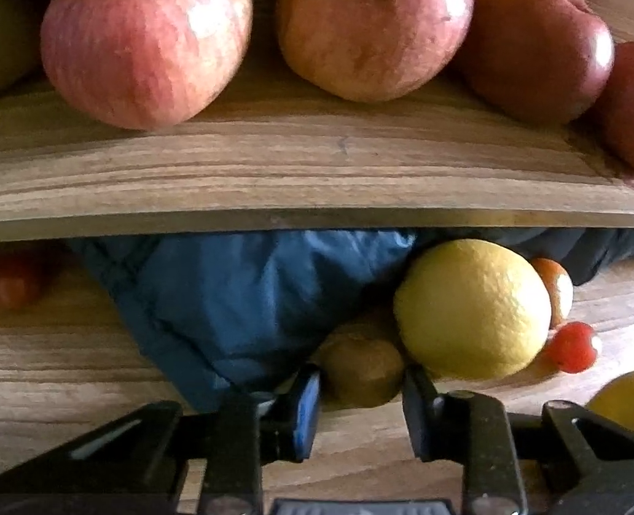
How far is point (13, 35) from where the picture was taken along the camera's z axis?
0.376ft

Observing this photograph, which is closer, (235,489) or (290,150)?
(235,489)

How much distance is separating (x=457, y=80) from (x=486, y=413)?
0.455 feet

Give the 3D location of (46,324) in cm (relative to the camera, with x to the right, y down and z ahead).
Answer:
(-11.2, 2.7, 16.3)

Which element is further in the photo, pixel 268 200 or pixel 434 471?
pixel 434 471

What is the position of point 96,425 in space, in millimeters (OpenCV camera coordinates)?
(-84, 61, 148)

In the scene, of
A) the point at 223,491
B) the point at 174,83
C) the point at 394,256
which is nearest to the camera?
the point at 223,491

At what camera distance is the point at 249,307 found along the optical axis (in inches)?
5.72

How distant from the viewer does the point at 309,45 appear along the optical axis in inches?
5.19

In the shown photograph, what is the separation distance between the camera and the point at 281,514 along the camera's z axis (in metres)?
0.058

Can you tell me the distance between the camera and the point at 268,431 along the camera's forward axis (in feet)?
0.304

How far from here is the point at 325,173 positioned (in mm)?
139

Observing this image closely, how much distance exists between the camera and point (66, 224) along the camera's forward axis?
0.122 meters

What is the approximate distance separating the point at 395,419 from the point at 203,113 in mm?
133

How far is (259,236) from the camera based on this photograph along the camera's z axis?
0.141m

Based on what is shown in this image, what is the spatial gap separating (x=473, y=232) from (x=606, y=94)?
0.287 feet

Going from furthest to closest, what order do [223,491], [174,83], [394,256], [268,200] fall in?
[394,256] → [268,200] → [174,83] → [223,491]

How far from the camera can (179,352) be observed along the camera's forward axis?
0.152 meters

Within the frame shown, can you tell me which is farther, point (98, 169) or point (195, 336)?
point (195, 336)

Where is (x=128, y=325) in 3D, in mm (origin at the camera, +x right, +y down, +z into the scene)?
(-70, 24, 157)

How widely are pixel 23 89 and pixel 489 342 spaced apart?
0.633ft

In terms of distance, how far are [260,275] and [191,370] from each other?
0.144ft

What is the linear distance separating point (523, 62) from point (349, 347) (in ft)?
0.395
